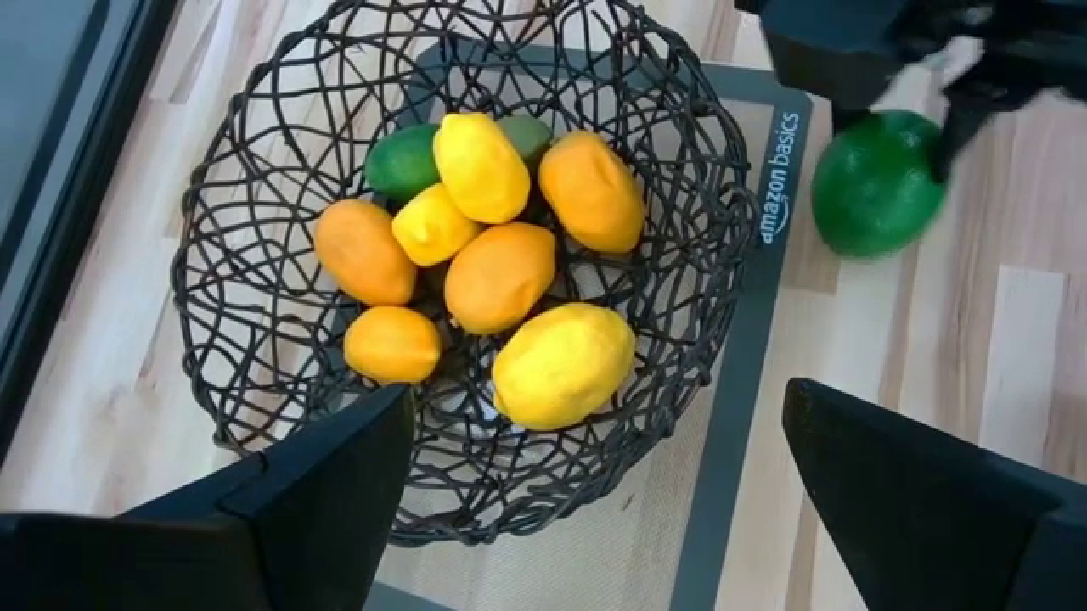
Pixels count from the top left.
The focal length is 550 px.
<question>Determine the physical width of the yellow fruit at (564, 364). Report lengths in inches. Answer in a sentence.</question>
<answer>I'd put it at 3.2 in.</answer>
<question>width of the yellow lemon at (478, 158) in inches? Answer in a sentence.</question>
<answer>That'd be about 1.7 in.</answer>
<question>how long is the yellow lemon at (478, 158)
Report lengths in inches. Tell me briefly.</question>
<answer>2.6 in end to end.</answer>
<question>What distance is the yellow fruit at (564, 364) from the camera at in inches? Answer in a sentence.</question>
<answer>The depth is 11.4 in.</answer>
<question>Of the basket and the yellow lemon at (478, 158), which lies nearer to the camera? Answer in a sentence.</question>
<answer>The yellow lemon is in front.</answer>
